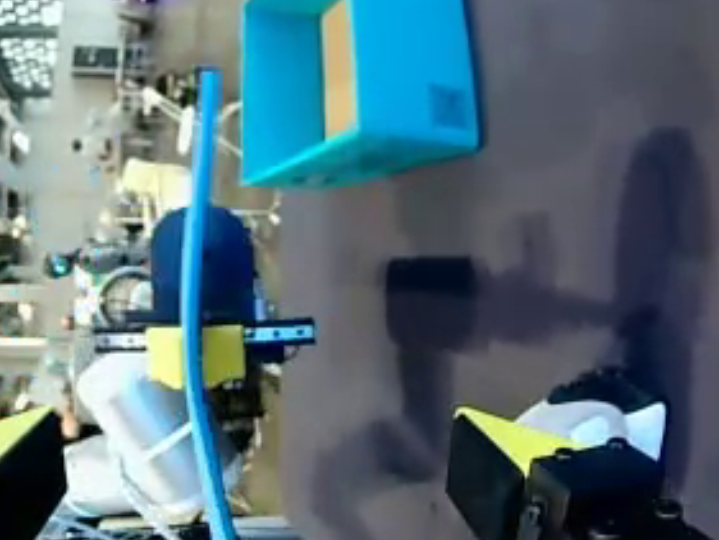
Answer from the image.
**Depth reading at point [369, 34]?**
46.0 cm

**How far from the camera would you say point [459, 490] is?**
11.1 cm

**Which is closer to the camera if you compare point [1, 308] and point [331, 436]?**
Point [331, 436]

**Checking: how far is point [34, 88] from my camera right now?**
621.8 cm

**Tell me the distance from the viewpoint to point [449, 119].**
50.4 cm

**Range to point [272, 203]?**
344.9 cm

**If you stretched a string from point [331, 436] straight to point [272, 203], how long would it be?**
273.8 cm

